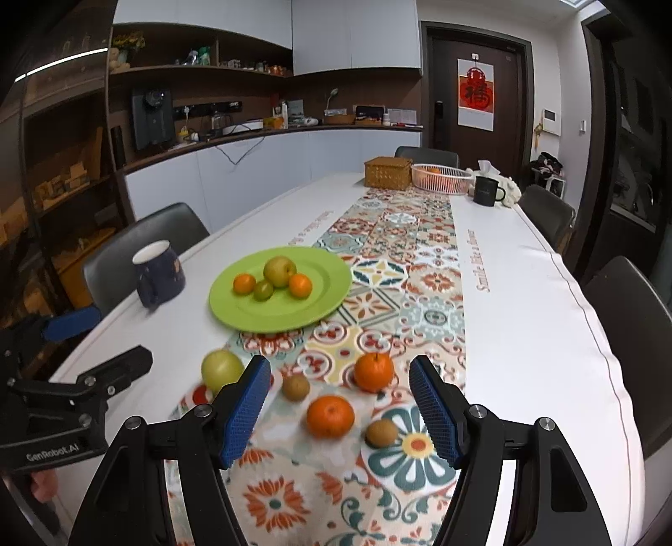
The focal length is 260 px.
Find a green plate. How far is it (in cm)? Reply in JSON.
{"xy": [281, 313], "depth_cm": 34.4}
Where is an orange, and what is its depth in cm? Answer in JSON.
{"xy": [330, 416], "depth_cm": 19.4}
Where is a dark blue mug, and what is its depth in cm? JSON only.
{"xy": [159, 274], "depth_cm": 35.1}
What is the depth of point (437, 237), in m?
0.546
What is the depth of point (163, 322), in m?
0.337
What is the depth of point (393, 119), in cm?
176.7
